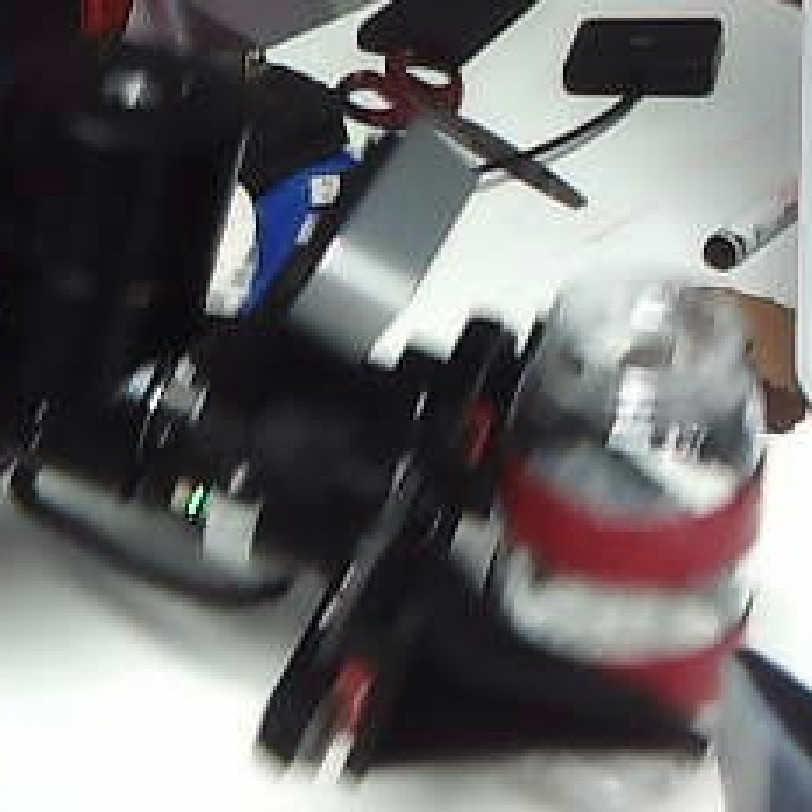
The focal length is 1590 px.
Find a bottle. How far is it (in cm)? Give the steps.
Pixel: (631, 435)
Edges: (614, 672), (651, 275)
Span in pixels = √((651 − 614)² + (672 − 275)²) = 399 px
Real span ≈ 9.7 cm
Depth = focal length × real span / span in pixels = 1590 × 9.7 / 399 = 38.7 cm
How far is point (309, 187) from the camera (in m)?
0.735
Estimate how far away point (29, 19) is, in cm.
283.4
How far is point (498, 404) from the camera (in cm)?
43.6
